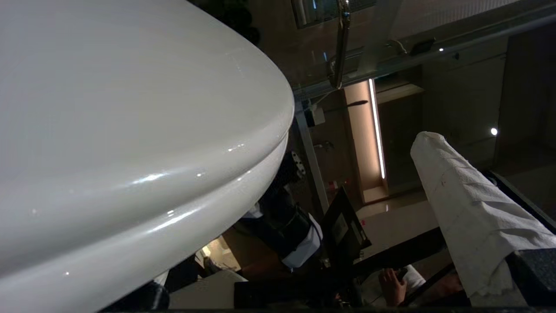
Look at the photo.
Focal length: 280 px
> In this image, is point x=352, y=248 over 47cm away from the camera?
yes
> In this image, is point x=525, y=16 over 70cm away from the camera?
yes
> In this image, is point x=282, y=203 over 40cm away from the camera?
yes
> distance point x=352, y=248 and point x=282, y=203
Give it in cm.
~54.6cm
